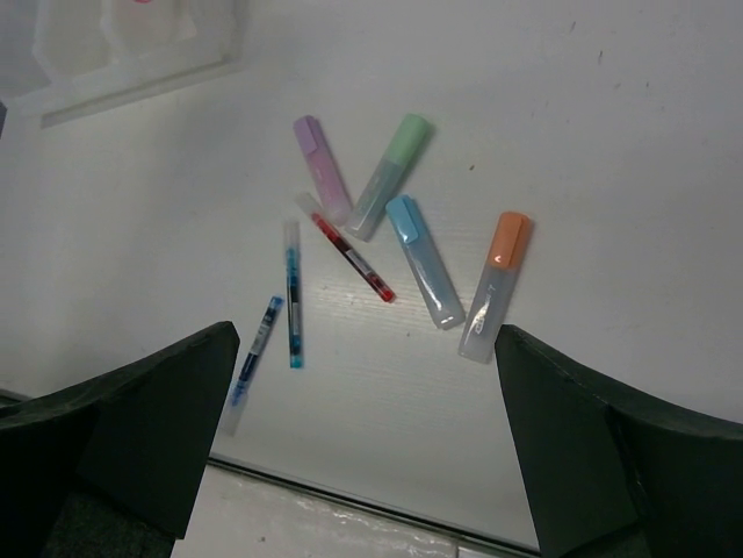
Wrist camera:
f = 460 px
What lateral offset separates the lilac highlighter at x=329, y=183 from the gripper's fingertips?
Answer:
44 mm to the left
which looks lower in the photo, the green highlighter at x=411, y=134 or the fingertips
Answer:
The fingertips
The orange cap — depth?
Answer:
341 mm
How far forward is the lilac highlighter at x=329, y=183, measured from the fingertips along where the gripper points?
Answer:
252 mm
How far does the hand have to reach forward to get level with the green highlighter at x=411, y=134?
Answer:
262 mm
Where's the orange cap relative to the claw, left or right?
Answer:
Right
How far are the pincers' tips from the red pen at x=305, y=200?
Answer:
312 mm
